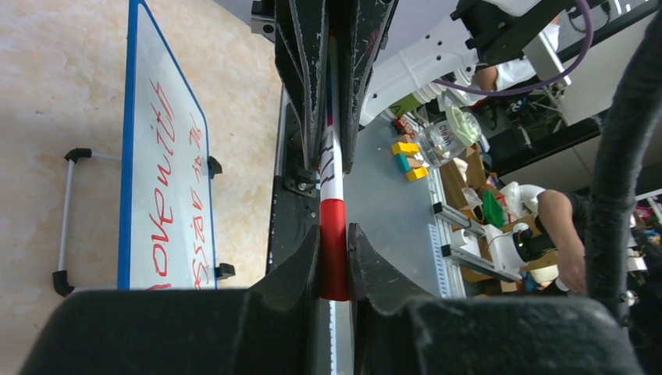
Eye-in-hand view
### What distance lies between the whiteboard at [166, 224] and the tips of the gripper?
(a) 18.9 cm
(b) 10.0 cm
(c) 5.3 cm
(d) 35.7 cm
a

